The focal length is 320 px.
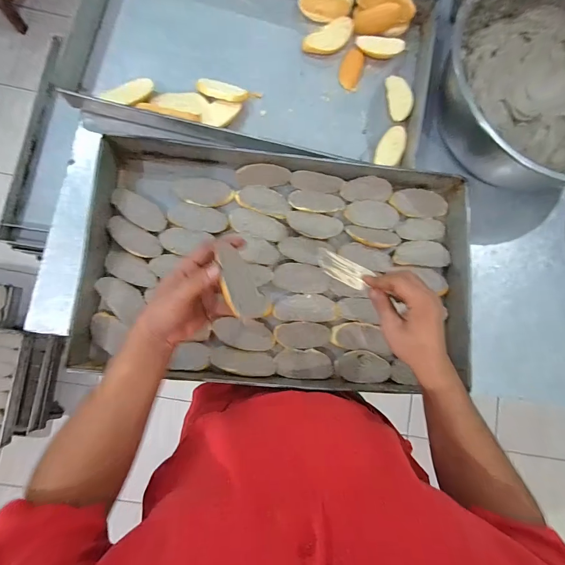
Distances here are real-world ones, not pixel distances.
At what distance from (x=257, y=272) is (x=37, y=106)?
0.939 metres

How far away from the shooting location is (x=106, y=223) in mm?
518

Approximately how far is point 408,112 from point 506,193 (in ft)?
0.779

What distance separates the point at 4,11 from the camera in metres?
1.299

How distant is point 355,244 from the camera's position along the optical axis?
564 millimetres

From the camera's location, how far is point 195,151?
528 mm

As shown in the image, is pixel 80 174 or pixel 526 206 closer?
pixel 80 174

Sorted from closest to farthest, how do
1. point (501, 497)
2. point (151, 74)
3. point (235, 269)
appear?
point (501, 497)
point (235, 269)
point (151, 74)

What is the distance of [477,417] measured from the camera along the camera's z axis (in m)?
0.388

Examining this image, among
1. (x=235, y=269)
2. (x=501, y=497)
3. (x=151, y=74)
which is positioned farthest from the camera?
(x=151, y=74)

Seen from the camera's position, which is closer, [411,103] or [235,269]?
[235,269]

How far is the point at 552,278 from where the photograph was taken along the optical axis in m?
0.598

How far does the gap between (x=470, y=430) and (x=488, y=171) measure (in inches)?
18.17

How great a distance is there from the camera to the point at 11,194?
906 mm

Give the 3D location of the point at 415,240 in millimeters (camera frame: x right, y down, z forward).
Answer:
(234, -74, 570)

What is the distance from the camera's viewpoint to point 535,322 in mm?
588

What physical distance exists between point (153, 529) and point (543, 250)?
741 millimetres

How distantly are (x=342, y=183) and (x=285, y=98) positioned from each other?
8.02 inches

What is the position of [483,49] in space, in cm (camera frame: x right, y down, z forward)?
(35.8, -41.5, 57.7)

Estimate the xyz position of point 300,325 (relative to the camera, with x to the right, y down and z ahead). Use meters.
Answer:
(0.030, 0.072, 0.538)

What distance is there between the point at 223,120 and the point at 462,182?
423 millimetres

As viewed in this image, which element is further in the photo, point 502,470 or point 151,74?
point 151,74

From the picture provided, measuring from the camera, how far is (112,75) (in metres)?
0.561
